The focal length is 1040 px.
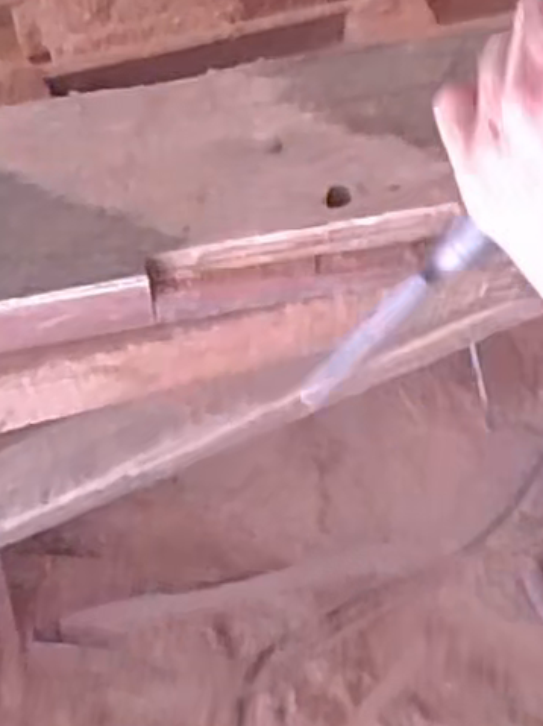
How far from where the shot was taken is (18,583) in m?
1.112

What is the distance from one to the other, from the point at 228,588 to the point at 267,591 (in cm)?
4.6

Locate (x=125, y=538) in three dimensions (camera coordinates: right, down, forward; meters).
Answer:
(-0.160, 0.186, 1.174)

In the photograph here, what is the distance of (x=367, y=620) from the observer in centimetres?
119.7

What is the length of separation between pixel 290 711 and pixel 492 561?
269mm

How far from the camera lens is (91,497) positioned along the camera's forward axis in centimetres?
79.4

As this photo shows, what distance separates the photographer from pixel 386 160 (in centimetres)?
47.9

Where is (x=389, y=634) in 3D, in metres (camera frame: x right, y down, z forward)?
(0.126, 0.287, 1.198)

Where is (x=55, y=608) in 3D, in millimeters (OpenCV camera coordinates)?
(-224, 247, 1122)

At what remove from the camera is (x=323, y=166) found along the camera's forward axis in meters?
0.479

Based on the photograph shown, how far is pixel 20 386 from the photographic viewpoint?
0.499 meters

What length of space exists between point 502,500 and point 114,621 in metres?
0.441

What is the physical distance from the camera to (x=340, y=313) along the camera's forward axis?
528mm

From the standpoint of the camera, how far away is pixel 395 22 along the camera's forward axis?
63.6cm

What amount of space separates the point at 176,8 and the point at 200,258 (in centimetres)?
24.7

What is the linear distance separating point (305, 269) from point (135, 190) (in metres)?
0.088

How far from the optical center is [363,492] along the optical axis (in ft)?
3.812

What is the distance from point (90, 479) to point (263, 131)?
1.254 ft
